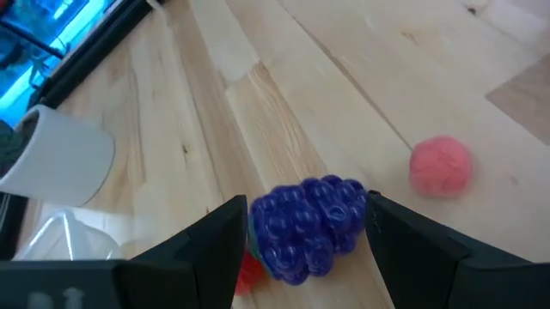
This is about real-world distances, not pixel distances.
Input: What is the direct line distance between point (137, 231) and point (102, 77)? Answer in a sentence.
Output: As the crow flies, point (137, 231) to point (102, 77) is 12.5in.
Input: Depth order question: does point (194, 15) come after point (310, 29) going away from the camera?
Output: Yes
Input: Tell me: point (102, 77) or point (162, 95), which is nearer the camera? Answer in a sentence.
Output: Between point (102, 77) and point (162, 95), the one closer to the camera is point (162, 95).
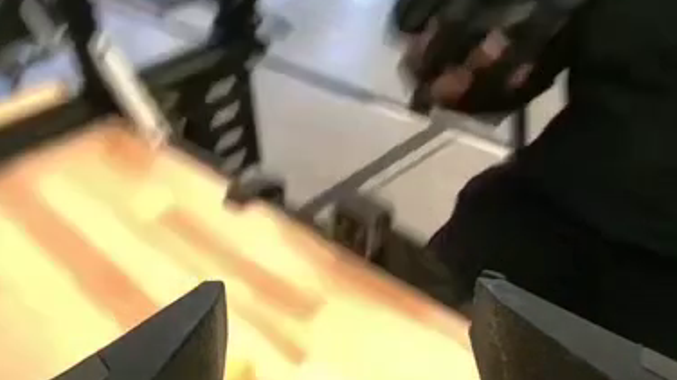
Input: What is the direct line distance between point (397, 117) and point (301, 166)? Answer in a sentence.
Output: As the crow flies, point (397, 117) to point (301, 166) is 22.3in.
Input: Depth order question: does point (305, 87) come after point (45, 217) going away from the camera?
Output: Yes
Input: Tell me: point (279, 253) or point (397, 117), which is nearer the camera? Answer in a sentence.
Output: Between point (279, 253) and point (397, 117), the one closer to the camera is point (279, 253).
